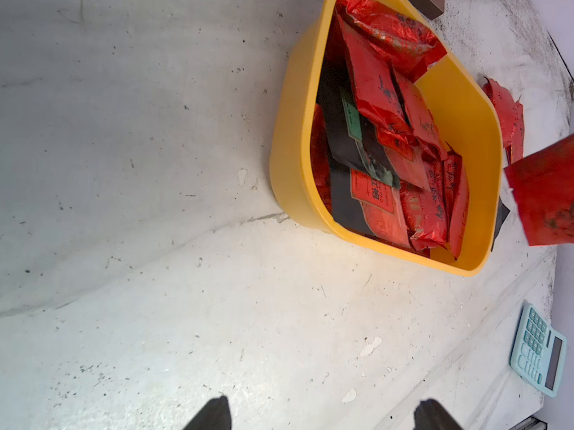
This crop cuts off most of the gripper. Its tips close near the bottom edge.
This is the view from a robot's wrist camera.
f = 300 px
For the fingertips to meet the yellow storage box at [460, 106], what sideways, vertical and forward/back shift is required? I need it in centimeters. Answer in a sentence.
=> That's 13.4 centimetres to the right, 7.5 centimetres up and 25.9 centimetres forward.
